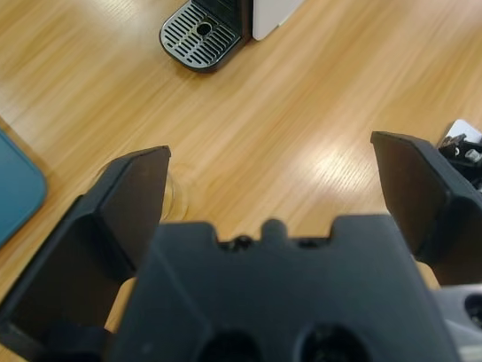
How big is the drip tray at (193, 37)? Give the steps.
Actual span ≈ 8.3 cm
Opposite edges: (169, 18), (222, 58)
Span in the image = sqrt((222 - 169)^2 + (58 - 18)^2) = 66 px
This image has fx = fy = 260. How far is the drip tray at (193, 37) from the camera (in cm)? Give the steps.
Distance from the camera = focal length * actual span / span in the image = 260 * 8.3 / 66 = 32.7 cm
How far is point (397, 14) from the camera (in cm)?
38.5
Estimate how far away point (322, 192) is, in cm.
32.2
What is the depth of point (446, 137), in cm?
34.2
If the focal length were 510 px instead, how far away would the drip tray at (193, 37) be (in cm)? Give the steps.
Distance from the camera = focal length * actual span / span in the image = 510 * 8.3 / 66 = 64.1 cm
